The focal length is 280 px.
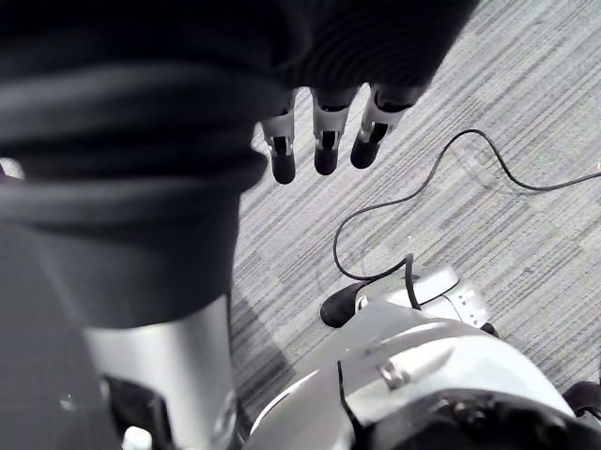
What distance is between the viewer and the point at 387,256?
0.61m

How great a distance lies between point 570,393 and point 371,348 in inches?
24.65

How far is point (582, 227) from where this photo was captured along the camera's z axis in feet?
1.71

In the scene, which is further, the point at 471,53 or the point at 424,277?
the point at 471,53

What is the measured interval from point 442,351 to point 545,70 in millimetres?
760

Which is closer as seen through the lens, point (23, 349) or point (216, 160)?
point (216, 160)

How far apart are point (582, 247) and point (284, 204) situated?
589 mm

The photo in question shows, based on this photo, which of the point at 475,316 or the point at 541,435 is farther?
the point at 475,316

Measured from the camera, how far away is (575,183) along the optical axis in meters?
0.53

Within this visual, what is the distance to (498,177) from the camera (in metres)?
0.57

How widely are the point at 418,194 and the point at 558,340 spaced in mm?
363

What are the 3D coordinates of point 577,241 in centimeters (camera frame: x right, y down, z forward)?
(52.7, 1.2, 52.0)

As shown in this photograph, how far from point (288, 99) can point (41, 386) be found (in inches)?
11.80

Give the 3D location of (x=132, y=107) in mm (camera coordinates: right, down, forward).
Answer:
(-26, -21, 47)

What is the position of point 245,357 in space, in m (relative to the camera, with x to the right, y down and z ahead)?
(-0.109, 0.287, 0.663)

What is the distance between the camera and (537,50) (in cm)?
57.9

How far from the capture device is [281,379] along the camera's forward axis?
628 millimetres

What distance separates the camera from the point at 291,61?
61 mm

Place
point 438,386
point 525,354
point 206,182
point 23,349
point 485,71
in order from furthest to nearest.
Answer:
point 485,71 > point 525,354 > point 23,349 > point 438,386 > point 206,182

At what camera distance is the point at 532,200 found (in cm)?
55.1

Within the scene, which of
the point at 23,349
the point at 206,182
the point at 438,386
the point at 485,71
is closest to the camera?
the point at 206,182

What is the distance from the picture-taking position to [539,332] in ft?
1.69

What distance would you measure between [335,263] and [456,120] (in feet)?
1.32
